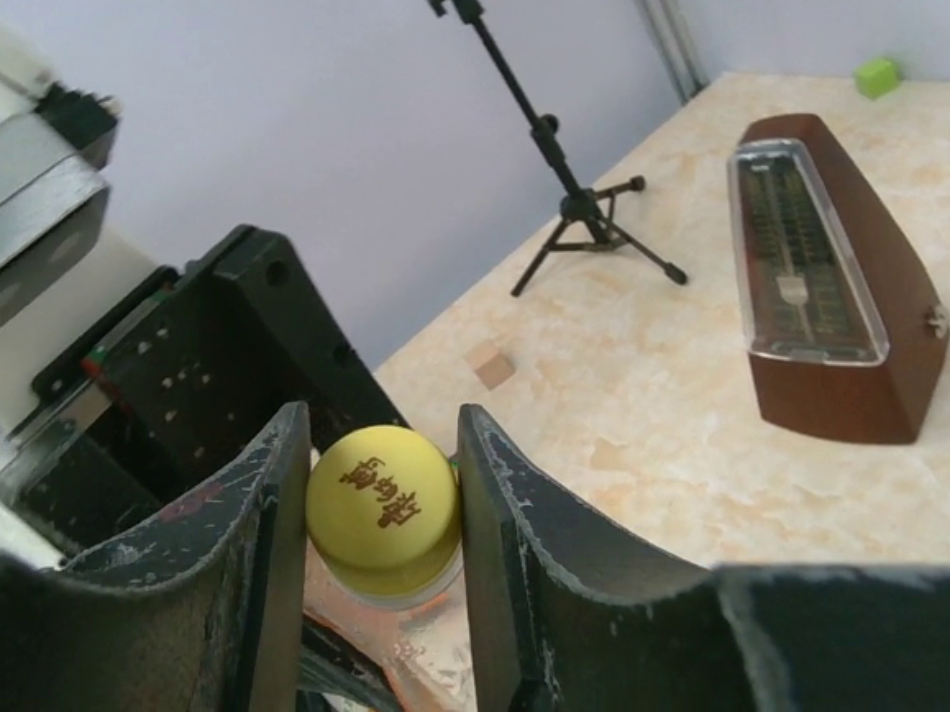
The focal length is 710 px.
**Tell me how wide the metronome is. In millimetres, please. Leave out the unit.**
107

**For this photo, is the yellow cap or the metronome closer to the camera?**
yellow cap

